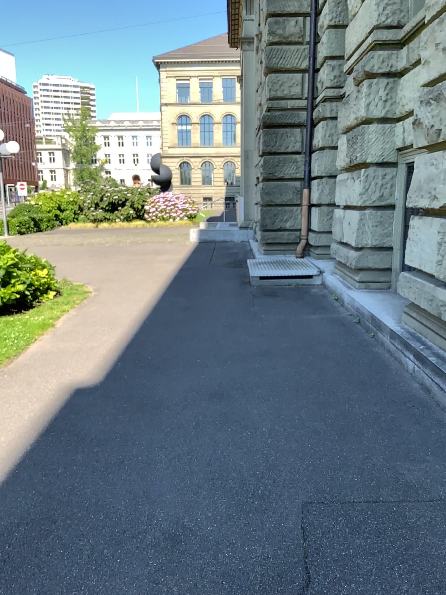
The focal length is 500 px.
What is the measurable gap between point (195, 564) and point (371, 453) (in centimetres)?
126

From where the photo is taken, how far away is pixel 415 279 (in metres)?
4.35

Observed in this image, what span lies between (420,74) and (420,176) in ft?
2.78

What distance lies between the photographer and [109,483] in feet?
8.46

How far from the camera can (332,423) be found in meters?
3.19

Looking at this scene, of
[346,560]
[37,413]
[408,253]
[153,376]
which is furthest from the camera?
[408,253]

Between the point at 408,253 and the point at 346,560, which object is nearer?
the point at 346,560

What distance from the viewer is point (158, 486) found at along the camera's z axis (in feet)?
8.38

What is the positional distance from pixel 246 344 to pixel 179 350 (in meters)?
0.65

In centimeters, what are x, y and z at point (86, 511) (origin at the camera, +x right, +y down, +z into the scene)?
(-65, 105, 236)

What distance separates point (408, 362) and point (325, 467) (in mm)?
1732

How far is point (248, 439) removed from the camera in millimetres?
3010

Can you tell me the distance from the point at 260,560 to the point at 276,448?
2.88 ft

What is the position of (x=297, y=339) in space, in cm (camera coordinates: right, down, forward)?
(73, 47, 482)

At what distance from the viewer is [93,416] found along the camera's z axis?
336cm

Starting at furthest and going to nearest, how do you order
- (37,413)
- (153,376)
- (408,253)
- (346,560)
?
(408,253)
(153,376)
(37,413)
(346,560)

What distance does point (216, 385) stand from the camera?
3.82m

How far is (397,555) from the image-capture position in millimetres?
2059

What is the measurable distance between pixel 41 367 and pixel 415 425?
2.99 meters

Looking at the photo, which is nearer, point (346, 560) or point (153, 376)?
point (346, 560)

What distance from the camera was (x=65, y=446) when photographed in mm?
2957

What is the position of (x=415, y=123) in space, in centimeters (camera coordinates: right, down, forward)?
(165, -142, 422)

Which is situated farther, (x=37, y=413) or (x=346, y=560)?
(x=37, y=413)
